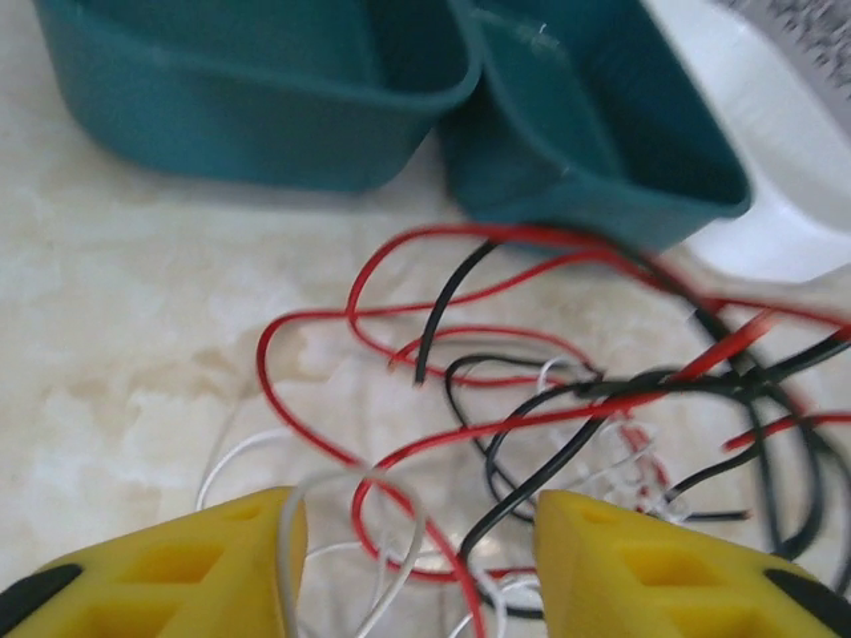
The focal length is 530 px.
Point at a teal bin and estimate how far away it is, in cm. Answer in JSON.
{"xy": [306, 93], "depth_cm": 16.5}
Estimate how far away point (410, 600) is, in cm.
16.6
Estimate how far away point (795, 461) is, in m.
0.280
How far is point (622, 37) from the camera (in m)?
0.353
